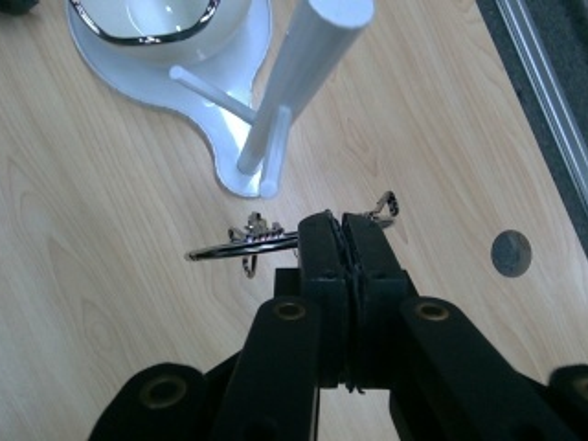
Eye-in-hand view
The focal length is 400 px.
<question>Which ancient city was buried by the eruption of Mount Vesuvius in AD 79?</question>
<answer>Pompeii</answer>
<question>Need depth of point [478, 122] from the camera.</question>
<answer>Looks like 41.1 centimetres.</answer>
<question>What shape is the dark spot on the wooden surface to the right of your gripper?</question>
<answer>It is round.</answer>
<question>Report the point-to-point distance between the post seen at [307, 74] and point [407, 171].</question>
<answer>It's about 28.2 centimetres.</answer>
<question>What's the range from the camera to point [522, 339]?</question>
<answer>Approximately 40.9 centimetres.</answer>
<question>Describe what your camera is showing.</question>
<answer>Black gripper jaws are closed around a shiny metal object above a light wood-grain surface, near a white stand with pegs and a white cup or bowl with a shiny rim.</answer>
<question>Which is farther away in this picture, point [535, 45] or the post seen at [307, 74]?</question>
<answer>Point [535, 45] is farther.</answer>
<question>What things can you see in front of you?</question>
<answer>Metal clip-like object, white stand with pegs, white bowl or cup, wooden surface</answer>
